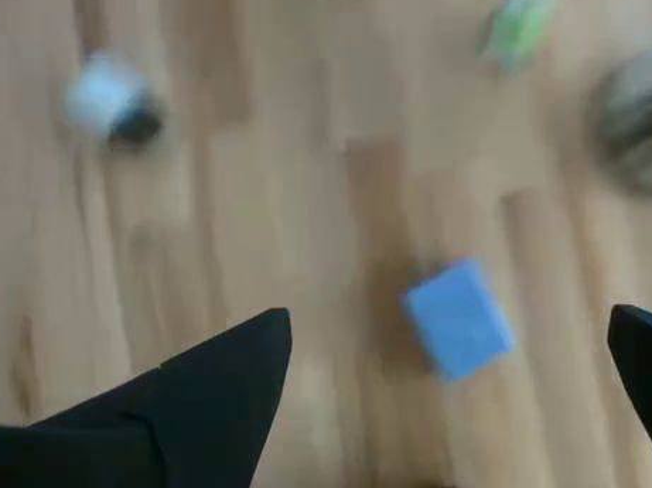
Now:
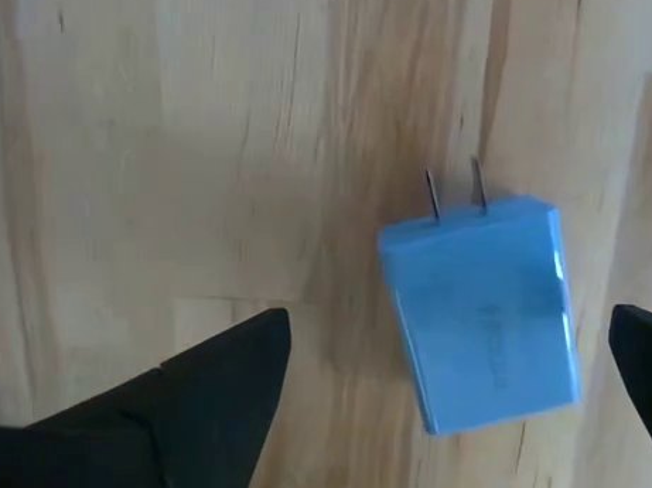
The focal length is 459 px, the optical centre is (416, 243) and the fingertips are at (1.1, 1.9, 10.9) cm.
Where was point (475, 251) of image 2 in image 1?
[445, 289]
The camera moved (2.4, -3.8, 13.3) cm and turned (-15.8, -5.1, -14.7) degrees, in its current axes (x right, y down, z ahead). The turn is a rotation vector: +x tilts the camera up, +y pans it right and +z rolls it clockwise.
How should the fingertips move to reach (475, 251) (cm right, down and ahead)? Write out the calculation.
Same point in image 1: (445, 289)
Lens distortion: small
With the camera's turn undone = (445, 289) rotated by (15.8, 5.1, 14.7) degrees = (490, 174)
Disparity in y = 174 − 251 = -77 px
Pixels from centre = 174 − 243 = -69 px
Depth = (focal length × move down − pixels from centre × move ahead) ÷ disparity = (459 × (-3.8) − (-69) × 13.3) ÷ (-77) = (-1744.2 − (-917.7)) ÷ (-77) = -826.5 ÷ (-77) = 10.7 cm
Right of the camera = (x − centre x) × depth ÷ focal length = (475 − 416) × 10.7 ÷ 459 = 1.4 cm
Down from the camera = (y − centre y) × depth ÷ focal length = (251 − 243) × 10.7 ÷ 459 = 0.2 cm
From the fingertips = (right, down, depth) − fingertips = (1.4, 0.2, 10.7) − (1.1, 1.9, 10.9) = (0.3, -1.7, -0.2) cm
If I closed now, would that point be between the fingertips? maybe
